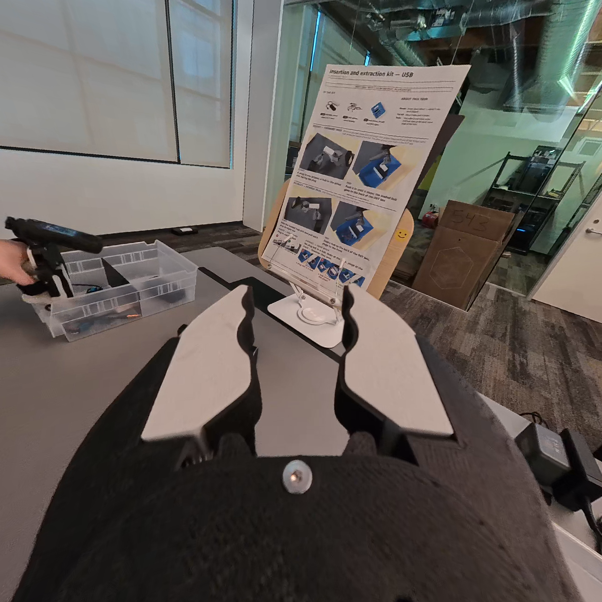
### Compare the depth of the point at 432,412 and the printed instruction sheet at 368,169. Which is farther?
The printed instruction sheet at 368,169

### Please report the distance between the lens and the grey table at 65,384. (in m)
About 0.42m

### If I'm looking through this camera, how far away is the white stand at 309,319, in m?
About 0.68m

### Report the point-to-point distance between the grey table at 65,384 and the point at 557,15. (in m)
About 5.03m

